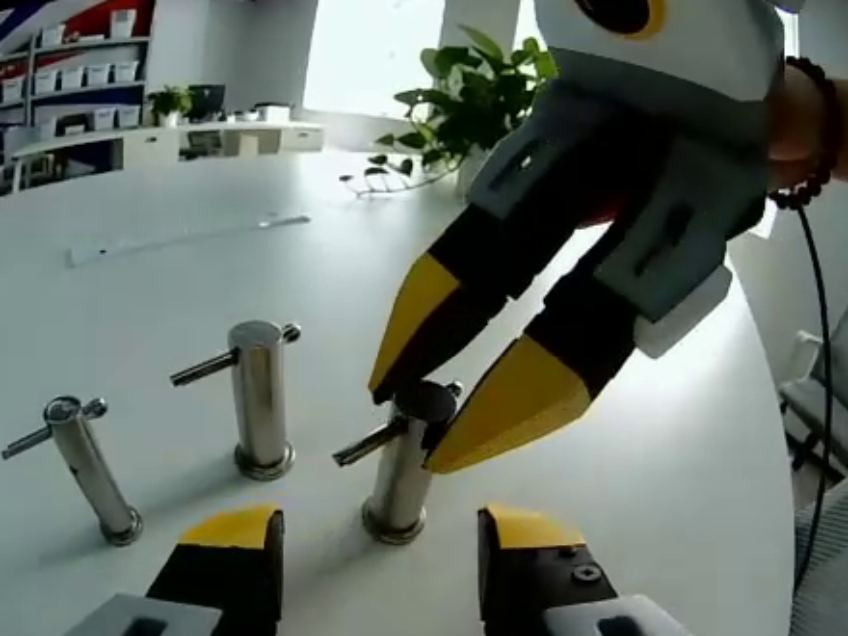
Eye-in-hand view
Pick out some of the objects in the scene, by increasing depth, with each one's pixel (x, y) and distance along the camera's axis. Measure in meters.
green potted plant: [478, 93], 0.627 m
green potted plant: [168, 105], 2.509 m
white storage bin: [72, 78], 2.955 m
black computer monitor: [207, 99], 2.988 m
white storage bin: [130, 116], 3.698 m

